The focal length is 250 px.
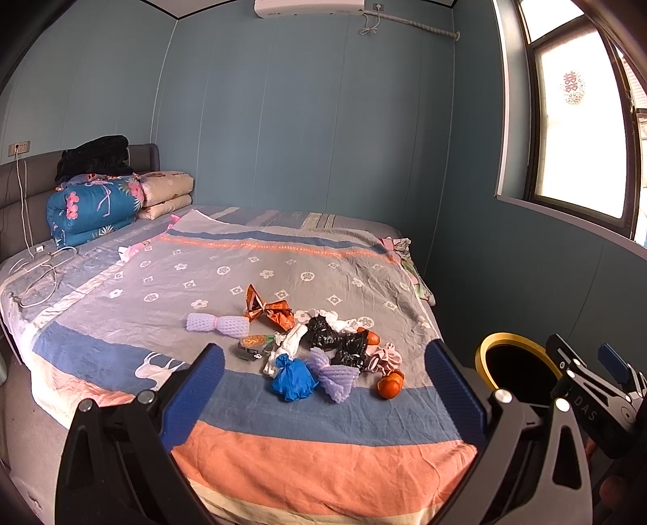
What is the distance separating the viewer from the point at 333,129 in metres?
1.627

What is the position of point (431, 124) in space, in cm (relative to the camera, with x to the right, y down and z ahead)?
(80.7, -112.1, 148.6)

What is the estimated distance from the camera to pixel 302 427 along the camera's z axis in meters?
0.323

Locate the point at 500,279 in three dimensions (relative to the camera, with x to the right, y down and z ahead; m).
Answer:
(0.729, 0.019, 0.836)

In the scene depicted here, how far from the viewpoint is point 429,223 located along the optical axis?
1787mm

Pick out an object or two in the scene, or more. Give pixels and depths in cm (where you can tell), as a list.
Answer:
- bed cover (307,452): 28.2 cm
- orange peel (390,385): 38.3 cm
- black bag (337,341): 50.8 cm
- purple foam net (337,374)
- orange foil wrapper (266,308): 57.3 cm
- blue bag (292,378): 38.2 cm

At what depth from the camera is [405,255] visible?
45.56 inches

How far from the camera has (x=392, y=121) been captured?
1532mm

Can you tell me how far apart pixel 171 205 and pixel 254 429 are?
6.162 feet

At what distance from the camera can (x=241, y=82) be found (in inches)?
60.33

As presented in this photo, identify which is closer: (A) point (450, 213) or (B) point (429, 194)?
(A) point (450, 213)

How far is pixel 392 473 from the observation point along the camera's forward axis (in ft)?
0.822

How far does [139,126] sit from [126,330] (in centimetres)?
239.2

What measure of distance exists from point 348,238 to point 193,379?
1.045 m

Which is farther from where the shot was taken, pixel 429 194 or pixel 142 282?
pixel 429 194

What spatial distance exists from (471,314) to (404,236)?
37.74 inches

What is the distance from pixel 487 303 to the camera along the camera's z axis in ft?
2.996

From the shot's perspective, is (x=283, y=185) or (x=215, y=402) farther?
(x=283, y=185)
